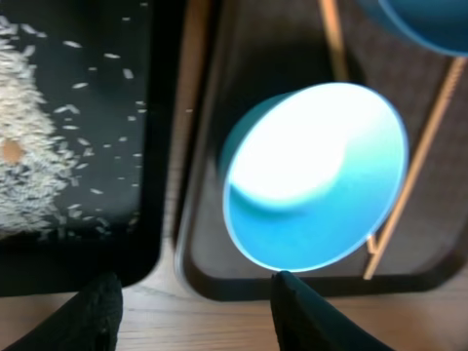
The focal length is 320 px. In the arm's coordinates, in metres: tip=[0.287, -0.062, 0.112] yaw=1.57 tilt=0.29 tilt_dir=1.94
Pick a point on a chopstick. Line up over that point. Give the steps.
Chopstick: pixel (456, 67)
Going straight down, the gripper lands at: (142, 166)
Error right in the image ≈ 0.238 m
Error up in the image ≈ 0.063 m
Image right, in the arm's axes = (cos(yaw), sin(yaw)) = (cos(1.57), sin(1.57)) = (0.001, 1.000)
Image up, in the arm's axes = (-sin(yaw), cos(yaw)) = (-1.000, 0.001)
Move = error right * image right + error up * image up = 0.238 * (0.001, 1.000) + 0.063 * (-1.000, 0.001) = (-0.063, 0.238) m
Target = tip + move = (0.287, -0.062) + (-0.063, 0.238) = (0.224, 0.176) m
Distance to move = sqrt((-0.063)^2 + 0.238^2) = 0.246 m
Already lined up (within 0.02 m)? 0.246 >= 0.02, so no
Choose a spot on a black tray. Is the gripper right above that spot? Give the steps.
Black tray: pixel (270, 61)
Going straight down, the gripper lands at: (142, 166)
Error right in the image ≈ 0.084 m
Error up in the image ≈ 0.065 m
Image right, in the arm's axes = (cos(yaw), sin(yaw)) = (cos(1.57), sin(1.57)) = (0.001, 1.000)
Image up, in the arm's axes = (-sin(yaw), cos(yaw)) = (-1.000, 0.001)
Move = error right * image right + error up * image up = 0.084 * (0.001, 1.000) + 0.065 * (-1.000, 0.001) = (-0.065, 0.084) m
Target = tip + move = (0.287, -0.062) + (-0.065, 0.084) = (0.222, 0.022) m
Distance to move = sqrt((-0.065)^2 + 0.084^2) = 0.106 m
Lined up (within 0.02 m)? 0.106 >= 0.02, so no
